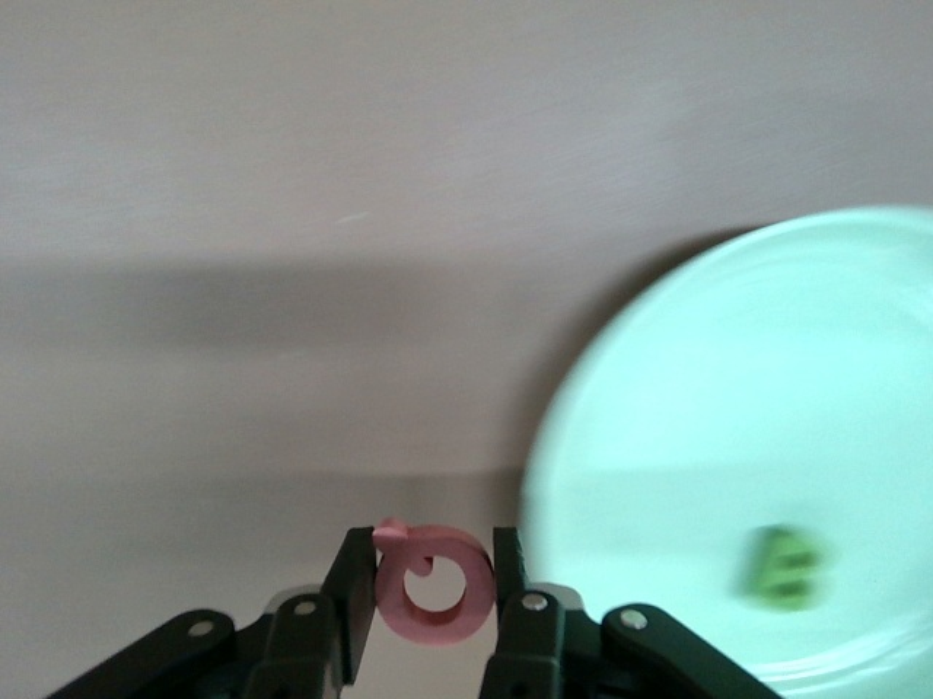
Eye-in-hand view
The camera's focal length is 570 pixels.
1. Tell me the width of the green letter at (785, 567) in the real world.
About 2.3 cm.
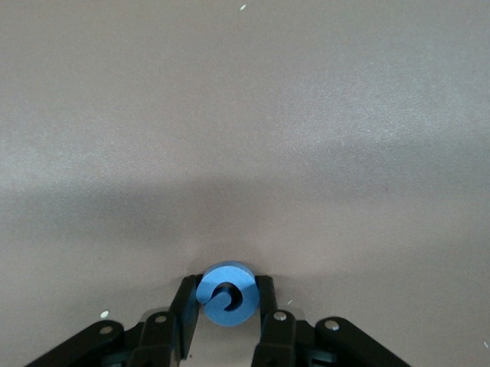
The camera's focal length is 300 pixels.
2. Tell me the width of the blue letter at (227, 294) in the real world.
About 3.0 cm.
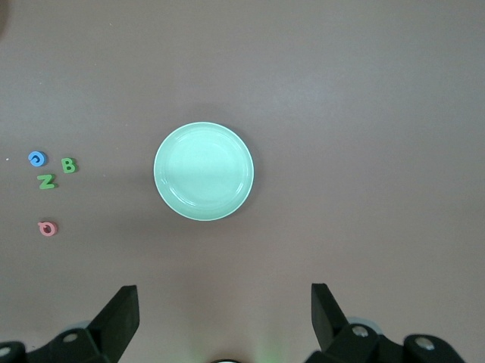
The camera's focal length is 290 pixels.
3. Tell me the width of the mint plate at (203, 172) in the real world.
About 19.8 cm.
